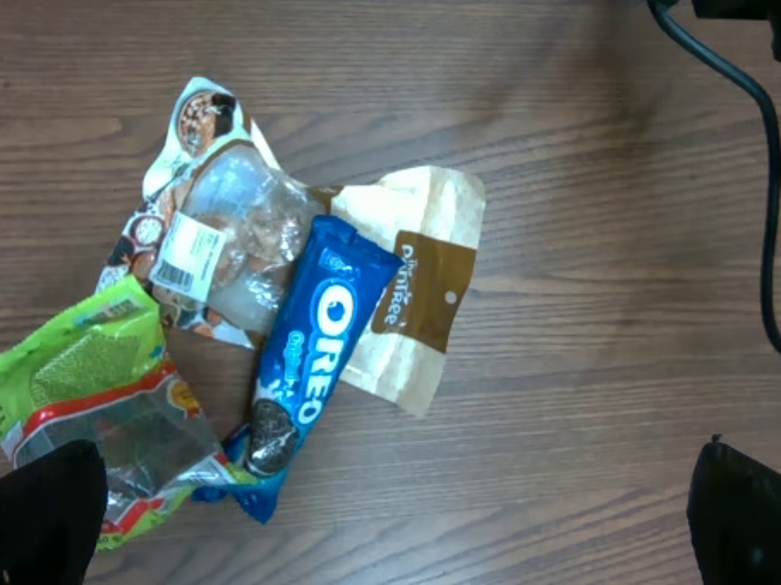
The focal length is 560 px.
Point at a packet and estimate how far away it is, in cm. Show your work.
Pixel: (347, 268)
Edge pixels: (242, 465), (359, 238)
Size in pixels = √((359 - 242)² + (465 - 238)²) = 255 px
Actual size ≈ 14.9 cm
Distance from the camera = focal length · actual size / size in pixels = 560 · 14.9 / 255 = 32.7 cm
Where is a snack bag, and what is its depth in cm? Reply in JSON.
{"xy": [84, 385], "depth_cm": 30.9}
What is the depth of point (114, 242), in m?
0.363
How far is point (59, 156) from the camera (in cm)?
36.1
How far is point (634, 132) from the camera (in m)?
0.425
